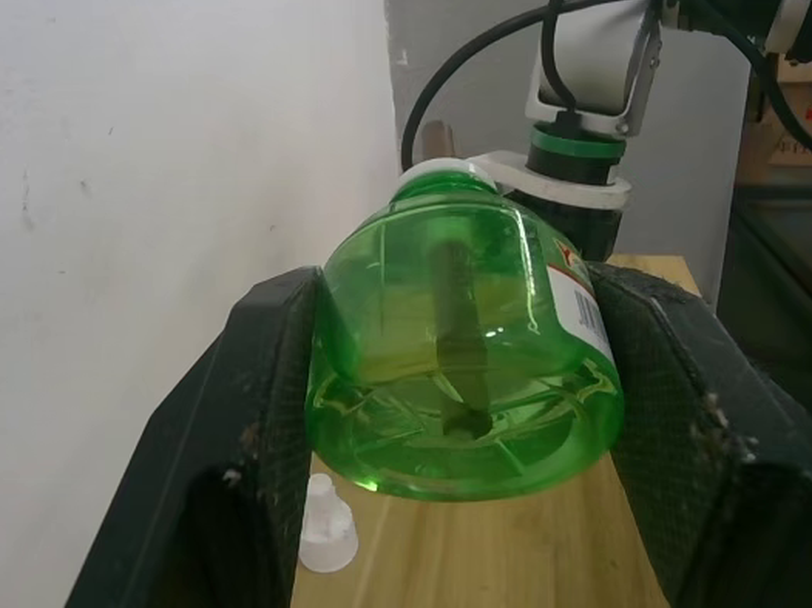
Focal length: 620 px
> Give the position of the bottle in the camera frame (x right, y down, z forward), in inches.
(0.3, 0.7, 3.1)
